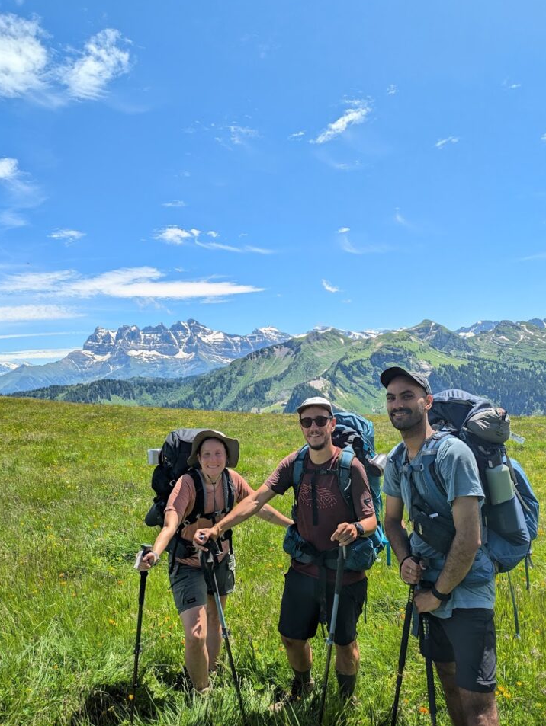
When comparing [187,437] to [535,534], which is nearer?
[535,534]

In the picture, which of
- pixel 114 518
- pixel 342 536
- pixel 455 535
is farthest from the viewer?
pixel 114 518

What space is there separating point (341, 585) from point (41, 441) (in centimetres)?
1998

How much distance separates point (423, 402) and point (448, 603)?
1623 mm

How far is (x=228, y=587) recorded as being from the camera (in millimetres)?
5053

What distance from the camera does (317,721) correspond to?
3.87 m

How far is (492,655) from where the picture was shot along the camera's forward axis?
129 inches

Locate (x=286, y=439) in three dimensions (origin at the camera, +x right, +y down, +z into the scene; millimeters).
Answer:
(787, 4522, 24596)

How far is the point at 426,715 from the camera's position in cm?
425

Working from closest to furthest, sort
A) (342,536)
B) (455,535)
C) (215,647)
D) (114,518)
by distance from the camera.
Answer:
(455,535)
(342,536)
(215,647)
(114,518)

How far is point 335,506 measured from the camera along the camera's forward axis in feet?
14.4

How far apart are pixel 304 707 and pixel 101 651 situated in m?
2.47

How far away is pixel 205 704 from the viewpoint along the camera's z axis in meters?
4.13

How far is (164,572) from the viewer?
23.8ft

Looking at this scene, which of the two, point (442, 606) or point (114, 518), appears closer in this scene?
point (442, 606)

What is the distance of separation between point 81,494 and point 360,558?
9816 millimetres

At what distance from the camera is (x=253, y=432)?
2807 centimetres

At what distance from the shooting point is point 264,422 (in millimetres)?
33489

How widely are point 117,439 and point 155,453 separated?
17.5 metres

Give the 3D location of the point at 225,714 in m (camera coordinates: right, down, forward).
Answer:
(-0.46, 3.39, 4.09)

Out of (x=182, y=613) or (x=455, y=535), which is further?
(x=182, y=613)

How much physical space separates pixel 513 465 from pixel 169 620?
4868 mm

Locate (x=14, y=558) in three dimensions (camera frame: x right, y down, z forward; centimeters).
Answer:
(-460, 351, 757)
